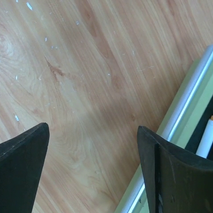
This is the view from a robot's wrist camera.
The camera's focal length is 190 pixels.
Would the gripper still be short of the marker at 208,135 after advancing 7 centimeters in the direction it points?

no

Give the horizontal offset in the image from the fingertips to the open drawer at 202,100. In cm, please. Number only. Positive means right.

+10.0

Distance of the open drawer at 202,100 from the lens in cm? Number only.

17.5

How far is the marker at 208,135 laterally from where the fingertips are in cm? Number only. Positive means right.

+14.2

